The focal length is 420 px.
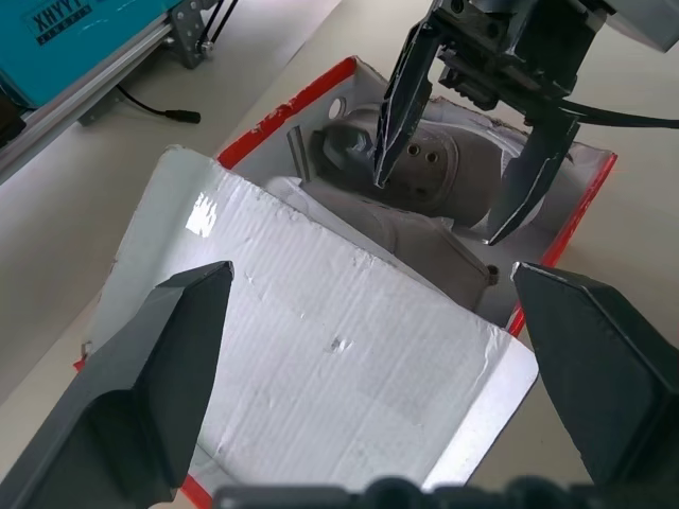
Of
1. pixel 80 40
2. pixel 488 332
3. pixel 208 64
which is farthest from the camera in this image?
pixel 208 64

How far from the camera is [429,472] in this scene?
7.08 inches

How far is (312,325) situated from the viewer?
8.34 inches

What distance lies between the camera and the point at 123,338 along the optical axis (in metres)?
0.069

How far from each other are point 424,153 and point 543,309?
19.7 centimetres

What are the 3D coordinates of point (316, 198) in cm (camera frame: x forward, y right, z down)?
(25.1, -1.3, -3.5)

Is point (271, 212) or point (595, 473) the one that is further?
point (271, 212)

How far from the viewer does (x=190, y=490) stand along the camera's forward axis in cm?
22.1

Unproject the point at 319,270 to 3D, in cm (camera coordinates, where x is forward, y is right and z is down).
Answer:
(21.4, -0.9, 0.7)

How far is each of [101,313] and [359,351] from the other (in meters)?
0.165

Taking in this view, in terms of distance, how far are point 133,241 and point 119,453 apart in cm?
21.3

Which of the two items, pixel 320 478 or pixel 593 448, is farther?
pixel 320 478

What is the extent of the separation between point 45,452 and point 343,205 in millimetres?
205

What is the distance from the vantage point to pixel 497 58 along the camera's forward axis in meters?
0.179

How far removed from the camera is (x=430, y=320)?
0.191 meters

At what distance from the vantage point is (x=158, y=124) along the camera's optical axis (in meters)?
0.413

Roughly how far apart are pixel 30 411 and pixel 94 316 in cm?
7.7

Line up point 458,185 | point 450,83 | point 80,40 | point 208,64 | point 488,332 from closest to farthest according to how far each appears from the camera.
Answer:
1. point 488,332
2. point 450,83
3. point 458,185
4. point 80,40
5. point 208,64

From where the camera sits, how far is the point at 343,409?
0.662 ft

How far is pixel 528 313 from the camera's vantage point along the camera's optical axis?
98mm

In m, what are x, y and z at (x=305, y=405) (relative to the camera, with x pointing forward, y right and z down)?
(0.210, -0.016, 0.075)

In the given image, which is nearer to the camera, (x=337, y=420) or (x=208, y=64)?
(x=337, y=420)

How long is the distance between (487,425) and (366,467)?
6.2cm
